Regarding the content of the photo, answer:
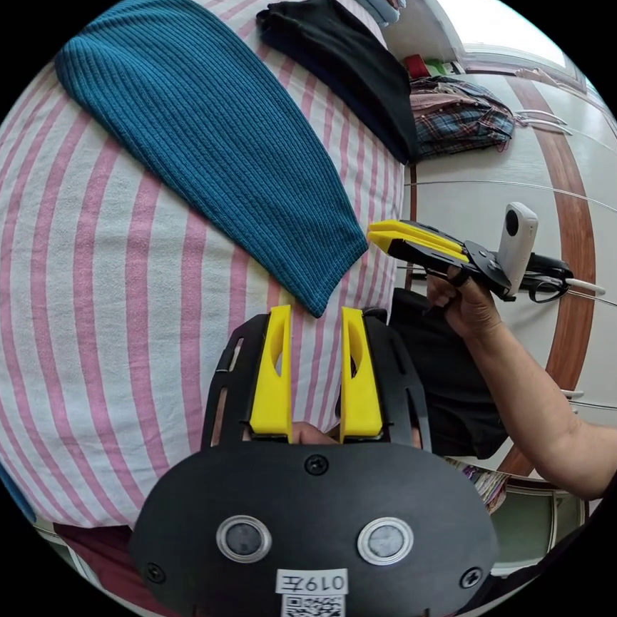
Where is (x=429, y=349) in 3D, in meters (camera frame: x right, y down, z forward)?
(0.469, 0.157, 0.682)

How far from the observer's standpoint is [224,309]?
0.168 metres

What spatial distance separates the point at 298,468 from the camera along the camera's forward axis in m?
0.045

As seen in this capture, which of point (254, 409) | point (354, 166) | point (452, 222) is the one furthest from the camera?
point (452, 222)

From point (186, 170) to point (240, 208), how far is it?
0.191 feet

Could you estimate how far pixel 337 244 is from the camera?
253mm

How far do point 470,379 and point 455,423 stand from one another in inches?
7.46

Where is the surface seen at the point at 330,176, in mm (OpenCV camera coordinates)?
(27, -165, 218)

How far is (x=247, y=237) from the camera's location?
167 millimetres

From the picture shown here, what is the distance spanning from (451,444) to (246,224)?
3.280ft

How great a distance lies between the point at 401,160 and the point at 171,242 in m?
0.480

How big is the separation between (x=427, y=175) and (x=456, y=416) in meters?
1.124

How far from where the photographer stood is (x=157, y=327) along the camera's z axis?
0.423 ft

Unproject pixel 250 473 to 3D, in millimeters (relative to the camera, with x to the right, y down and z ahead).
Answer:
(-16, 46, 43)

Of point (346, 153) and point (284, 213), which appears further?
point (346, 153)

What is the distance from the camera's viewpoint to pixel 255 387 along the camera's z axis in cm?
7.4

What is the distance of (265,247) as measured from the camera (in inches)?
7.10

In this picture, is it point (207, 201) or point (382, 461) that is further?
point (207, 201)

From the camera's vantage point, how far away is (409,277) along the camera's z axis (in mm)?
873

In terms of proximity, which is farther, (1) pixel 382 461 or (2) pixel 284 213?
(2) pixel 284 213

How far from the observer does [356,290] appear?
12.06 inches

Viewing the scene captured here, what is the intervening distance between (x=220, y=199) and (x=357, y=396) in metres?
0.170

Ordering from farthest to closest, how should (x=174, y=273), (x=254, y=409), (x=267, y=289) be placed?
(x=267, y=289), (x=174, y=273), (x=254, y=409)
